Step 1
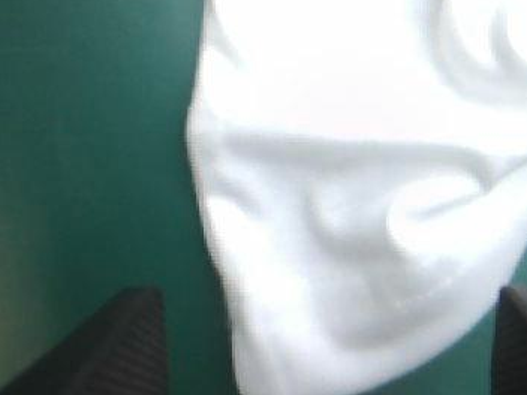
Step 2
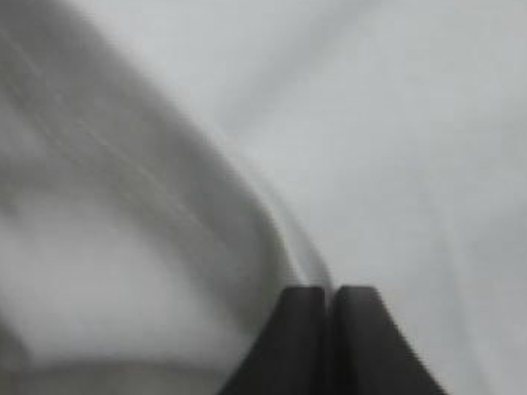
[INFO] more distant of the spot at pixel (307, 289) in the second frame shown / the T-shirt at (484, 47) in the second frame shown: The T-shirt at (484, 47) in the second frame shown
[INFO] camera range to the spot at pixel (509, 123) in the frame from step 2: 21.4cm
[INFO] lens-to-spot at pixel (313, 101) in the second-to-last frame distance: 15.1cm
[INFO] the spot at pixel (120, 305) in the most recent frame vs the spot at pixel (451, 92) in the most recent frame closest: The spot at pixel (120, 305) in the most recent frame
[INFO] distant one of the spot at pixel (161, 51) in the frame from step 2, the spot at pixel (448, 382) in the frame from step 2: The spot at pixel (448, 382) in the frame from step 2
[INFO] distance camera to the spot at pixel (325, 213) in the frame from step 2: 19.2cm
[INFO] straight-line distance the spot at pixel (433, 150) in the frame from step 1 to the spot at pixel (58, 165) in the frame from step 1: 7.7cm
